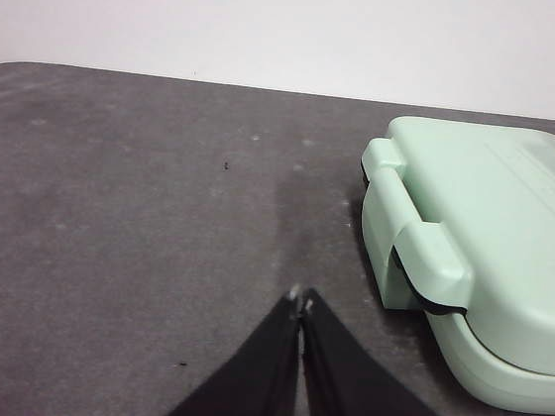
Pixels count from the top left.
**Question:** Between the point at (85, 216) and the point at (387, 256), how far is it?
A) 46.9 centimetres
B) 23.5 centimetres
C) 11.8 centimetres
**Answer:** B

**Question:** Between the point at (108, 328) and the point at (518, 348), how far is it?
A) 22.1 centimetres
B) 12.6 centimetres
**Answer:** A

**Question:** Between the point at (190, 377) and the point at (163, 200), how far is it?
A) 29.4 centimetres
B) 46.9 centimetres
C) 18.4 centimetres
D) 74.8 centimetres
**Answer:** C

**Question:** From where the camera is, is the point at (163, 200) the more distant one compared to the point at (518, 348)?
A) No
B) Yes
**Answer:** B

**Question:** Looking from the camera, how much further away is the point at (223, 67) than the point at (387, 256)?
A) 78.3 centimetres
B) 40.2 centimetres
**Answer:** B

